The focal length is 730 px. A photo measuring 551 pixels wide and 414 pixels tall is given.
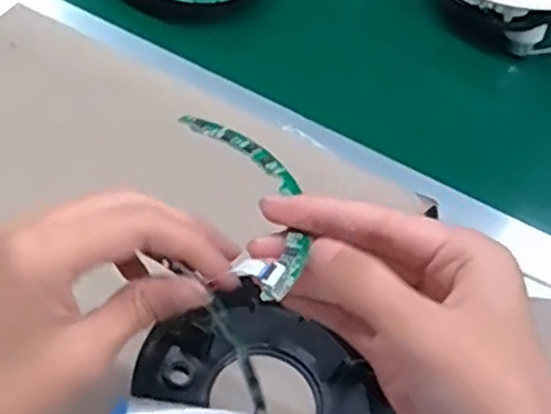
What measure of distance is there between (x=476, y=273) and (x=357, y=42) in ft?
1.600

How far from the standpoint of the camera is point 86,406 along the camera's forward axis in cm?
34.4

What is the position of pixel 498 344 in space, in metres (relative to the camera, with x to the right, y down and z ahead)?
(0.067, 0.041, 0.214)

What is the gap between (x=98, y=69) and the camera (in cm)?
46.8

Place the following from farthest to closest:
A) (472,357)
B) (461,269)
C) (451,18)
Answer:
(451,18) > (461,269) > (472,357)

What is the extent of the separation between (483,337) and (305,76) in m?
0.504

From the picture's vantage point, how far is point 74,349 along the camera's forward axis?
0.793ft

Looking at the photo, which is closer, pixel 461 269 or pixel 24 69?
pixel 461 269

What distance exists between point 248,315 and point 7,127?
184 millimetres

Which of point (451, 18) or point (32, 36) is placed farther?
point (451, 18)

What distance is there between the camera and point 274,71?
26.68 inches

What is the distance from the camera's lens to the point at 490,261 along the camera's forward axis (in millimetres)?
231

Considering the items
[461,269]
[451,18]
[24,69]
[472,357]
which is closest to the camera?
[472,357]

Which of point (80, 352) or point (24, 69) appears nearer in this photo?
point (80, 352)

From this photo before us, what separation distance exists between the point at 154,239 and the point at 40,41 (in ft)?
0.895

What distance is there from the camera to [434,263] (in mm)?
240

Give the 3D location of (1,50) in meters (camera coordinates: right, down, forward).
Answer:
(-0.171, -0.098, 0.459)

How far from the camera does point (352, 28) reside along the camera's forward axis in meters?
0.667

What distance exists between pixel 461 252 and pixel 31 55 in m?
0.331

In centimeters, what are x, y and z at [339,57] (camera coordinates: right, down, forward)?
(6.2, -14.2, 69.6)

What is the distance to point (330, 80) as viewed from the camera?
2.330 ft

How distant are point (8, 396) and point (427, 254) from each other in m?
0.144

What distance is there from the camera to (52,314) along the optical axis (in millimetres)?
234
